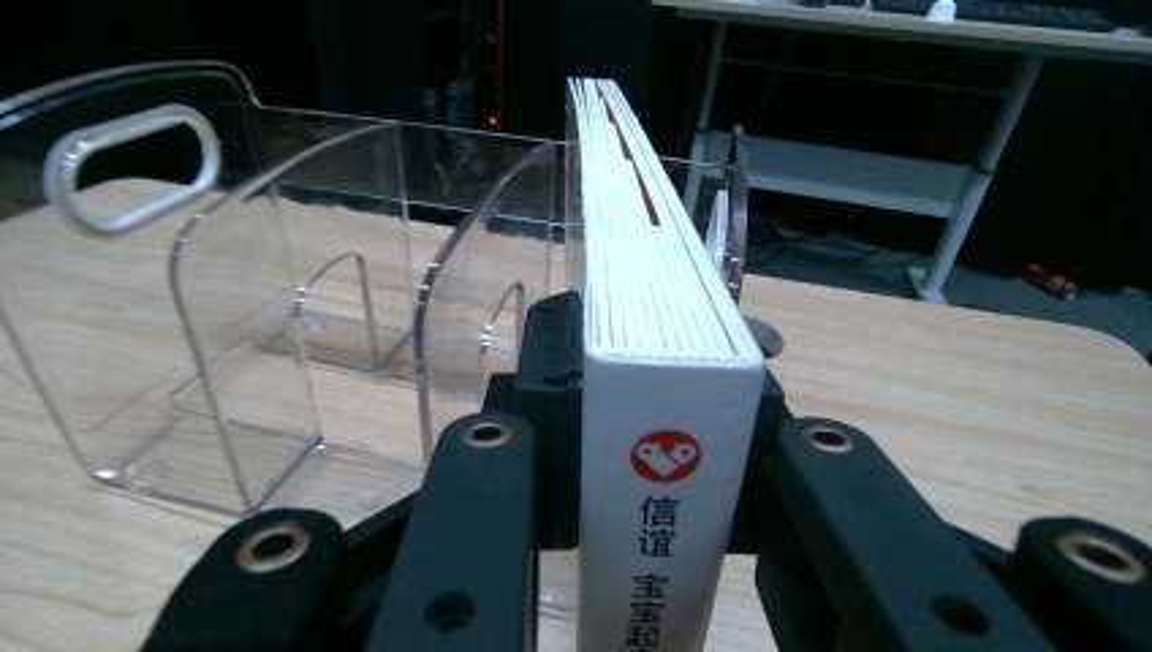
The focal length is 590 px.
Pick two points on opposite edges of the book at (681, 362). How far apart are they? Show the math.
Real span ≈ 2.0 cm
Edges: (586, 364), (765, 362)
Span in pixels = √((765 - 586)² + (364 - 362)²) = 179 px
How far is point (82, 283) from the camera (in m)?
0.225
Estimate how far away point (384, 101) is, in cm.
139.3
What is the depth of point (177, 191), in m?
0.262
